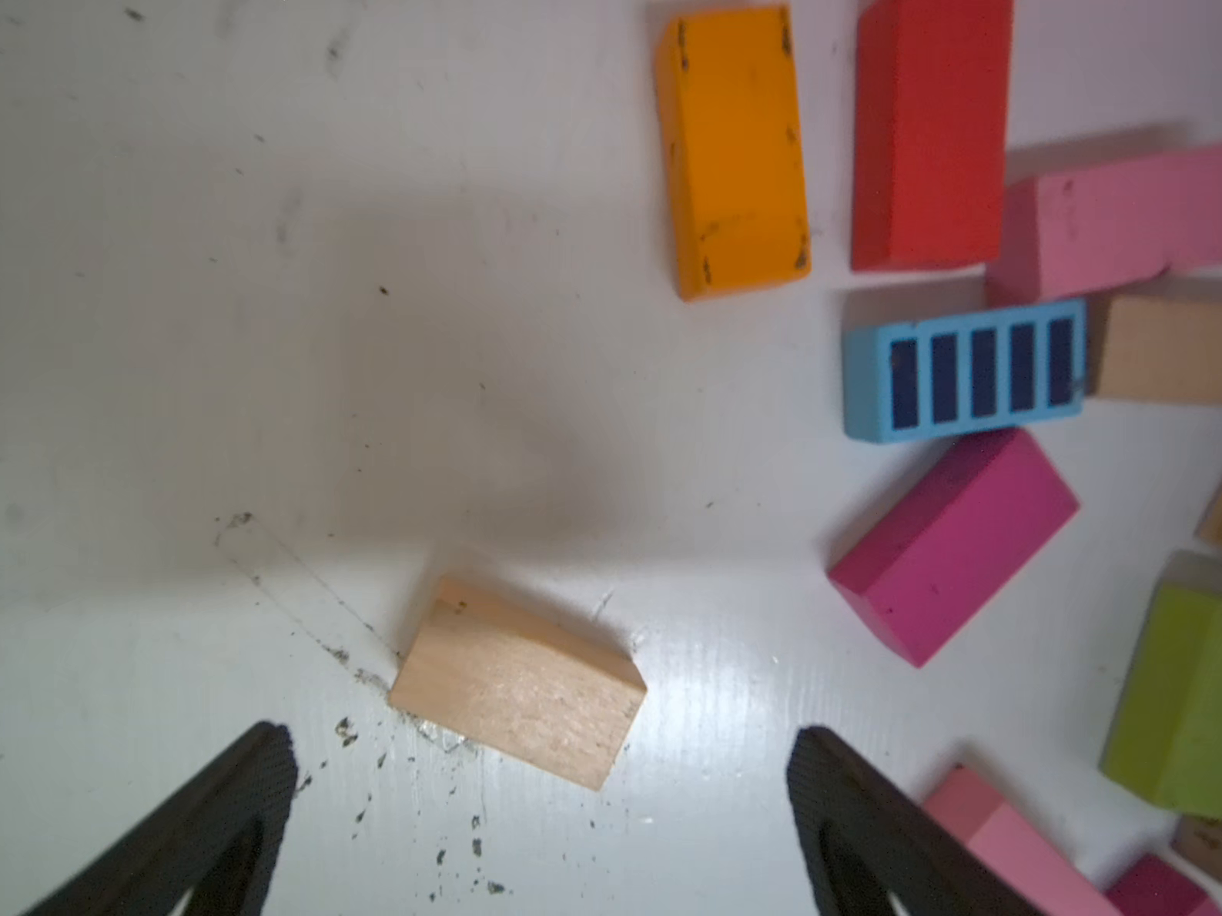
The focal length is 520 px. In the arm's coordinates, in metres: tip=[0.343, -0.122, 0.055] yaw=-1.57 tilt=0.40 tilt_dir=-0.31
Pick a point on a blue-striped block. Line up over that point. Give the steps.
Blue-striped block: at (963, 370)
Going straight down, the gripper lands at: (529, 667)
Offset right in the image ≈ 0.111 m
Offset up in the image ≈ 0.067 m
Image right, in the arm's axes = (cos(yaw), sin(yaw)) = (cos(-1.57), sin(-1.57)) = (0.001, -1.000)
Image up, in the arm's axes = (-sin(yaw), cos(yaw)) = (1.000, 0.001)
Move = offset right · image right + offset up · image up = 0.111 · (0.001, -1.000) + 0.067 · (1.000, 0.001) = (0.067, -0.111) m
Goal = tip + move = (0.343, -0.122) + (0.067, -0.111) = (0.410, -0.233) m
Length of the move = √(0.067² + (-0.111)²) = 0.130 m
Lined up before moving (within 0.02 m)? 0.130 ≥ 0.02, so no
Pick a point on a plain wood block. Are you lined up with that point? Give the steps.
Plain wood block: at (517, 686)
Going straight down, the gripper lands at: (529, 667)
Offset right in the image ≈ -0.003 m
Offset up in the image ≈ -0.005 m
Image right, in the arm's axes = (cos(yaw), sin(yaw)) = (cos(-1.57), sin(-1.57)) = (0.001, -1.000)
Image up, in the arm's axes = (-sin(yaw), cos(yaw)) = (1.000, 0.001)
Move = offset right · image right + offset up · image up = -0.003 · (0.001, -1.000) + (-0.005) · (1.000, 0.001) = (-0.005, 0.003) m
Goal = tip + move = (0.343, -0.122) + (-0.005, 0.003) = (0.338, -0.119) m
Length of the move = √((-0.005)² + 0.003²) = 0.006 m
Lined up (within 0.02 m)? 0.006 < 0.02, so yes
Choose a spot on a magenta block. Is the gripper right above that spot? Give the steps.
Magenta block: at (952, 549)
Going straight down, the gripper lands at: (529, 667)
Offset right in the image ≈ 0.111 m
Offset up in the image ≈ 0.024 m
Image right, in the arm's axes = (cos(yaw), sin(yaw)) = (cos(-1.57), sin(-1.57)) = (0.001, -1.000)
Image up, in the arm's axes = (-sin(yaw), cos(yaw)) = (1.000, 0.001)
Move = offset right · image right + offset up · image up = 0.111 · (0.001, -1.000) + 0.024 · (1.000, 0.001) = (0.024, -0.111) m
Goal = tip + move = (0.343, -0.122) + (0.024, -0.111) = (0.367, -0.233) m
Length of the move = √(0.024² + (-0.111)²) = 0.114 m
Lined up (within 0.02 m)? 0.114 ≥ 0.02, so no
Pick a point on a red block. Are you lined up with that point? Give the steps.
Red block: at (932, 130)
Going straight down, the gripper lands at: (529, 667)
Offset right in the image ≈ 0.097 m
Offset up in the image ≈ 0.120 m
Image right, in the arm's axes = (cos(yaw), sin(yaw)) = (cos(-1.57), sin(-1.57)) = (0.001, -1.000)
Image up, in the arm's axes = (-sin(yaw), cos(yaw)) = (1.000, 0.001)
Move = offset right · image right + offset up · image up = 0.097 · (0.001, -1.000) + 0.120 · (1.000, 0.001) = (0.120, -0.097) m
Goal = tip + move = (0.343, -0.122) + (0.120, -0.097) = (0.463, -0.219) m
Length of the move = √(0.120² + (-0.097)²) = 0.154 m
Lined up (within 0.02 m)? 0.154 ≥ 0.02, so no
